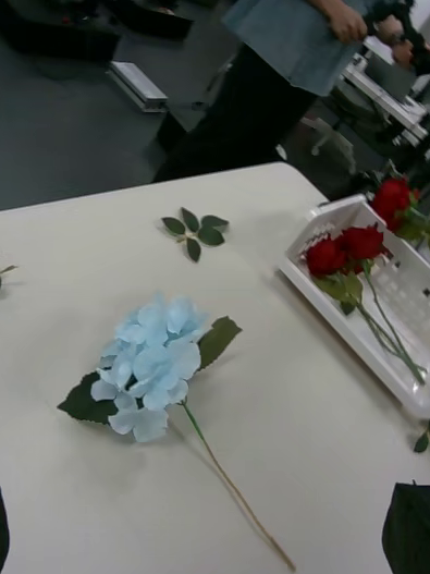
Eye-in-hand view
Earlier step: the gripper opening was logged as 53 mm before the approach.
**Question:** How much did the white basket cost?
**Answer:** Can't tell from the photo.

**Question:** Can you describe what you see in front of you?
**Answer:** A pale table holds a light blue flower on a long stem, a small sprig of green leaves, and a white basket with red roses in it. Behind the table, a person in a blue-grey top and dark trousers is standing and holding something dark. The floor is dark grey, with some equipment around the room.

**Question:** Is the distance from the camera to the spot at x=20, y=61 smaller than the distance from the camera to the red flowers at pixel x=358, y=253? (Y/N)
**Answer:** N

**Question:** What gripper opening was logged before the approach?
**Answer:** 53 mm

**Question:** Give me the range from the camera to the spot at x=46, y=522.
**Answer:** Estimated at 0.35 meters.

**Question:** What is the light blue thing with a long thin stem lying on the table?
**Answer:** A flower, probably artificial.

